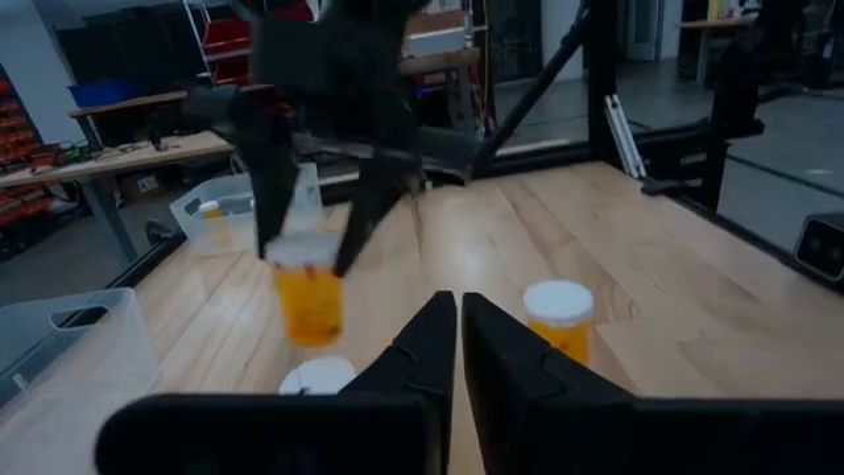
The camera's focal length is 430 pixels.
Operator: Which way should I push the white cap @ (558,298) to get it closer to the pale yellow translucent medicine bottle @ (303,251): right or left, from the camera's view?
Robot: left
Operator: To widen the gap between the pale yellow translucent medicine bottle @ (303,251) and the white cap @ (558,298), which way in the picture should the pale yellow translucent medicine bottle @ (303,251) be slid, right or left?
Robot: left
